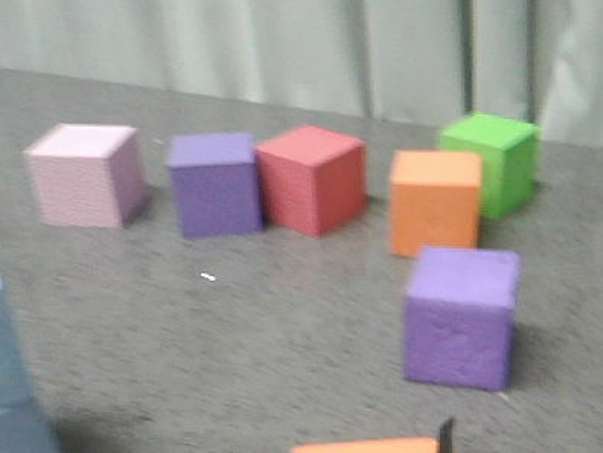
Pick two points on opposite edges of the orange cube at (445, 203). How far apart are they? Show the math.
Actual size ≈ 6.2 cm
Endpoints: (390, 203), (478, 203)
Size in pixels = 478 - 390 = 88 px
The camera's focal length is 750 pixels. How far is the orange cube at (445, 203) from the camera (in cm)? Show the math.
Distance from the camera = focal length * actual size / size in pixels = 750 * 6.2 / 88 = 52.8 cm
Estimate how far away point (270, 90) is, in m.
0.836
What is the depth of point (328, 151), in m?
0.567
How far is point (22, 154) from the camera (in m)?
0.713
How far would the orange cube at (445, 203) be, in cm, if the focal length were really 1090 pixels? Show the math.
Distance from the camera = focal length * actual size / size in pixels = 1090 * 6.2 / 88 = 76.8 cm
